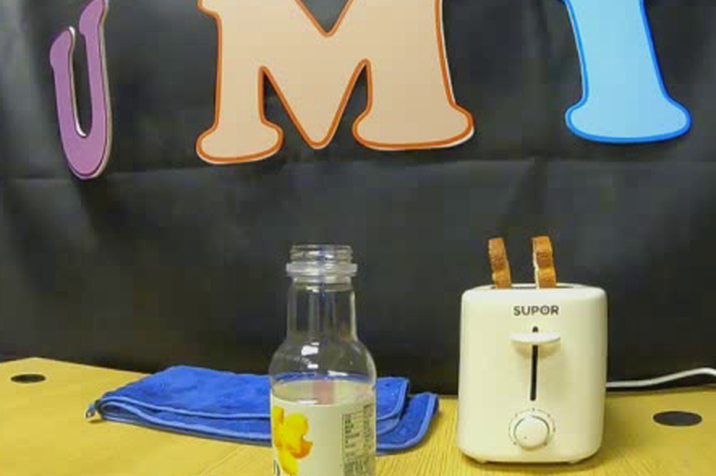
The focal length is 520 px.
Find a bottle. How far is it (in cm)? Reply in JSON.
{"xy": [319, 371], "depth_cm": 23.1}
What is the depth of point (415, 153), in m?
0.537
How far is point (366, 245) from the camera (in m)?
0.558
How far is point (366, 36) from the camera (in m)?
0.535
